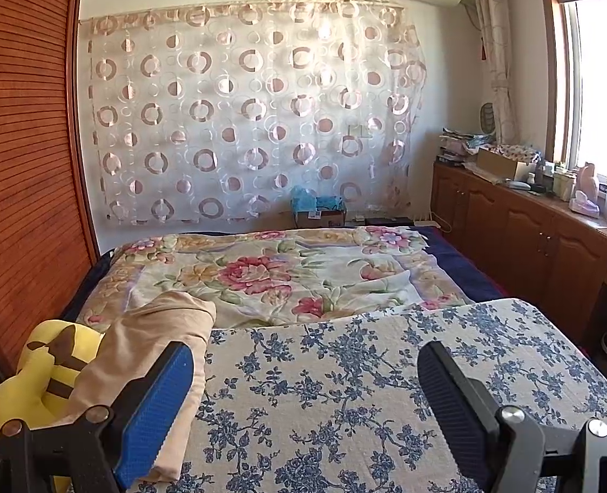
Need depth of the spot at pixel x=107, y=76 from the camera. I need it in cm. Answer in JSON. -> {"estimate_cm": 160.1}
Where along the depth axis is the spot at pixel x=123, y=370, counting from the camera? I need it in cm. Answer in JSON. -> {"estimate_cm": 30.5}
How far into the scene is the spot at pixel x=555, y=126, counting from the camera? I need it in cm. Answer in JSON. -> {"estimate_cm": 142.4}
